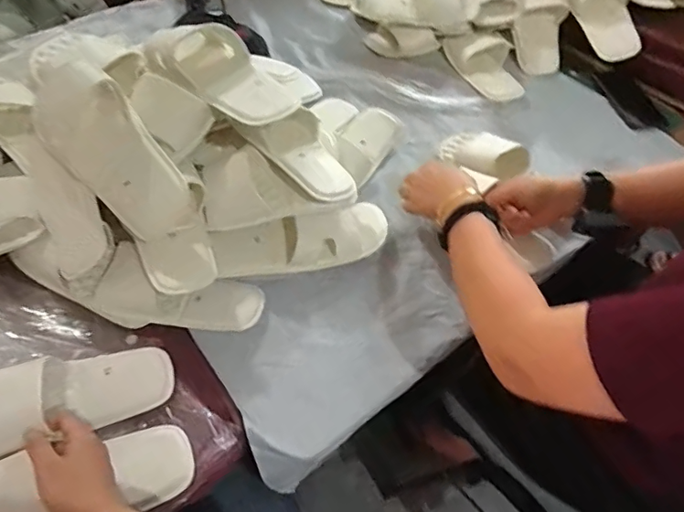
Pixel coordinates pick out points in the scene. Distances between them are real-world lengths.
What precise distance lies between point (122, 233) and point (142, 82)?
0.189 m

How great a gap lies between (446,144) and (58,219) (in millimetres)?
572

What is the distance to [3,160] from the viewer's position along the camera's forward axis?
73.4 cm

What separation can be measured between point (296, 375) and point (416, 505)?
64.2cm

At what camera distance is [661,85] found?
896 mm

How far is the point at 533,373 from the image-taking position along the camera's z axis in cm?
46.7

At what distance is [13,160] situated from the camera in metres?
0.719

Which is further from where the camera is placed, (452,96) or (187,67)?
(452,96)

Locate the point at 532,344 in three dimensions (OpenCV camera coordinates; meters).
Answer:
(0.174, 0.081, 0.468)

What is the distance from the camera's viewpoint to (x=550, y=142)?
34.65 inches

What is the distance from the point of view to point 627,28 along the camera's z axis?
3.043ft

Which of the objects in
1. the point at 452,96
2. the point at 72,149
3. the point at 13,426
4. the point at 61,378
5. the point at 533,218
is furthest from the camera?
the point at 452,96

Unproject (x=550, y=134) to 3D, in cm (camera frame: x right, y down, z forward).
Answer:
(36.0, -21.0, 88.8)

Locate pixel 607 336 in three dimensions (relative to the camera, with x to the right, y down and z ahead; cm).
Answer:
(21.3, 6.4, 41.1)

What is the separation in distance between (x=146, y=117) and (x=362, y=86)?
424 millimetres

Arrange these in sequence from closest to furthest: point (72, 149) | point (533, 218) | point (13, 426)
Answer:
point (13, 426) < point (72, 149) < point (533, 218)

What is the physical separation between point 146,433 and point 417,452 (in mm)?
679

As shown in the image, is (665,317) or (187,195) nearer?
(665,317)

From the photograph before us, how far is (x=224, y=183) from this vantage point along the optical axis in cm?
63.4

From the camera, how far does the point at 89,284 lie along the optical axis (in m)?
0.612

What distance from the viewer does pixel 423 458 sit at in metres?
1.064

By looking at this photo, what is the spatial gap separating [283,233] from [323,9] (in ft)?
2.046
